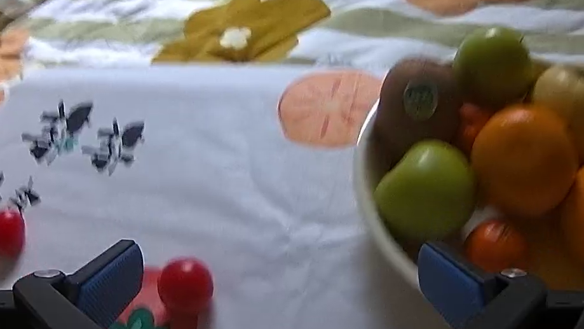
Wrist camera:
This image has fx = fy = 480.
If a person has spotted the orange at [523, 152], is looking rightward in the picture the right advice for finding the kiwi?
1. yes 2. no
Answer:
2. no
If the gripper were directly over the kiwi but should be over the orange at [523, 152], which way should it shift to correct the error, right or left?
1. right 2. left
Answer:
1. right
Say someone nudges the green apple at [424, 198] straight away from the middle of the picture. Would it slide left or right?
1. left 2. right
Answer:
2. right
Rejecting the object shown higher in the frame, which of the green apple or the kiwi would be chosen?
1. the green apple 2. the kiwi
Answer:
1. the green apple
If you crop this photo from the bottom edge upward, is the orange at [523, 152] the last of the two to be cut away, compared with the kiwi?
1. no 2. yes
Answer:
1. no
In an upside-down mirrored copy of this picture, flipped only top to bottom, which half holds the part of the bowl at [551, 261]: right or left?
1. right 2. left
Answer:
1. right
